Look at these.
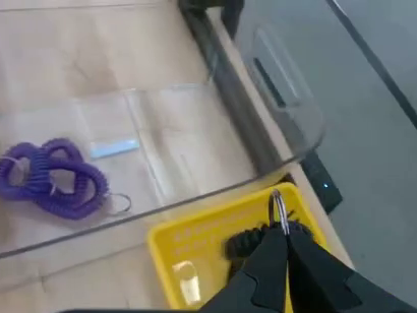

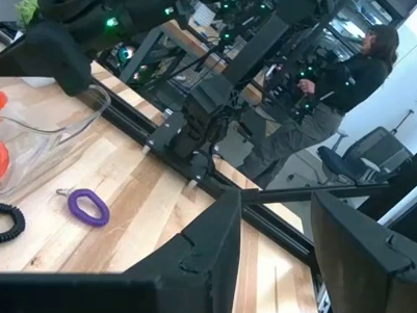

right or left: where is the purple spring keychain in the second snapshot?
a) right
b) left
b
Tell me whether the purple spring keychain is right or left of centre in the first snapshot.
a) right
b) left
b
